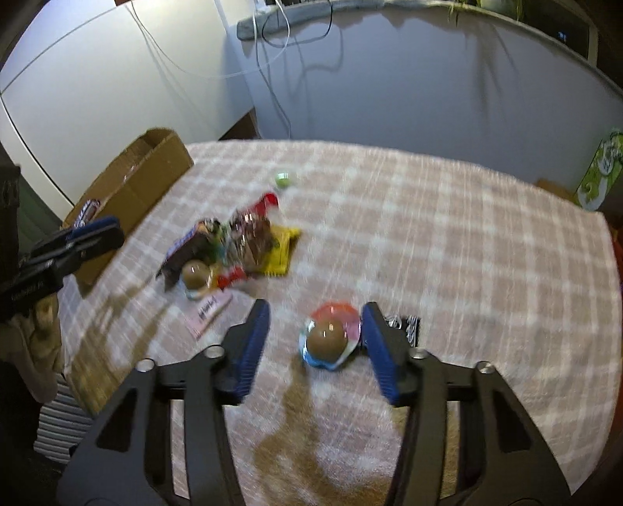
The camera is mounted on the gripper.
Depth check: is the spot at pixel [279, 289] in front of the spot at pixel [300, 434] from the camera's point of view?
No
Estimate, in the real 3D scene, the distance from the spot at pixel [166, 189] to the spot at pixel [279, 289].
Approximately 24.9 cm
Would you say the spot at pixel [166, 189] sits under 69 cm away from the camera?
Yes
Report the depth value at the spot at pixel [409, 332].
Approximately 13.5 cm
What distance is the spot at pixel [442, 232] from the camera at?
Approximately 17.7 cm
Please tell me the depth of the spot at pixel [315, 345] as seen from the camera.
Approximately 14.0 cm
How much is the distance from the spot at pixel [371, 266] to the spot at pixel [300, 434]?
Approximately 13.0 cm
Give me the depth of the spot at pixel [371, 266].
Approximately 17.5 cm
